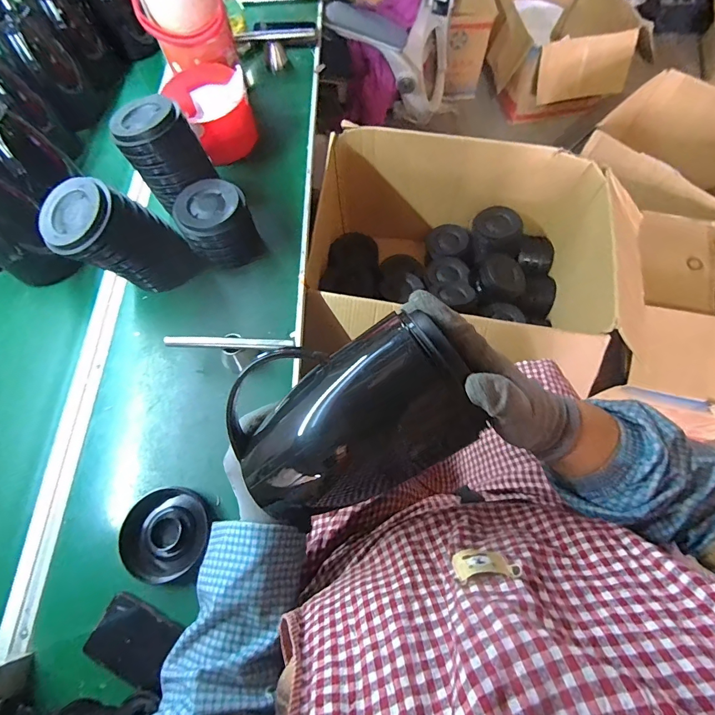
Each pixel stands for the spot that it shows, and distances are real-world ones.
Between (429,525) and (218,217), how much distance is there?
0.595 meters

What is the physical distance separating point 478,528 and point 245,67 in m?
1.194

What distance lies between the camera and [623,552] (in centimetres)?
27.6

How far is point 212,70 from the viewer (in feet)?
2.720

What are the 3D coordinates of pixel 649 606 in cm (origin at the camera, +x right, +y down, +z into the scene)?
(17.4, 14.8, 23.3)

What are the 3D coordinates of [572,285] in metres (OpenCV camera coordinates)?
(0.519, -0.173, 0.943)

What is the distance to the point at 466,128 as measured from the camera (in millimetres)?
2033

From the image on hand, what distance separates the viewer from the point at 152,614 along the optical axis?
20.32 inches

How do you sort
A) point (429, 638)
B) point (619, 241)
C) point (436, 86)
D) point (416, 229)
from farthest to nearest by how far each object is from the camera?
1. point (436, 86)
2. point (416, 229)
3. point (619, 241)
4. point (429, 638)

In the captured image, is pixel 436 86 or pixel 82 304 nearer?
pixel 82 304

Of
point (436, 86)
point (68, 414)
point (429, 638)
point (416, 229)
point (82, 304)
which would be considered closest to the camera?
point (429, 638)

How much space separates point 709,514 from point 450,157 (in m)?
0.896

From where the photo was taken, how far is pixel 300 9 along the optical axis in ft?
3.551

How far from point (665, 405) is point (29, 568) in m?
1.411

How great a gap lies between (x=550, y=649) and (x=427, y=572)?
117mm

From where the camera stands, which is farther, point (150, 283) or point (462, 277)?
point (462, 277)

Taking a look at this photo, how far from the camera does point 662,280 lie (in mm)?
1114

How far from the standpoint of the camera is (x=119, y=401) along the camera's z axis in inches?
25.35

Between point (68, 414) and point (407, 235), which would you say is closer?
point (68, 414)

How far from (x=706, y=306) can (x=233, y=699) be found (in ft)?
4.502

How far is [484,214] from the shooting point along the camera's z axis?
1.045m

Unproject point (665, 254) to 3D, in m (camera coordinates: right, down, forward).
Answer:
(0.908, -0.303, 1.152)

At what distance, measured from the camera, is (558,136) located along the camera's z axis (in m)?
1.912
